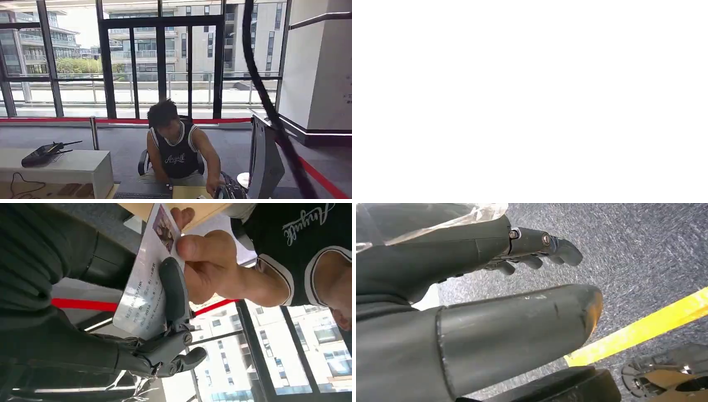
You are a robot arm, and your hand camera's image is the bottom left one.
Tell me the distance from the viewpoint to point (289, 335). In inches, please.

109.3 inches

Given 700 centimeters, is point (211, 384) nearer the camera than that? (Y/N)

Y

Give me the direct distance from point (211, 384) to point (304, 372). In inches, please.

61.3 inches

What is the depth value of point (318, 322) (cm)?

264.2 centimeters

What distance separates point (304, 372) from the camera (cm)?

257.4 centimeters

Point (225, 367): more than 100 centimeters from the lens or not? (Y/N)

Y

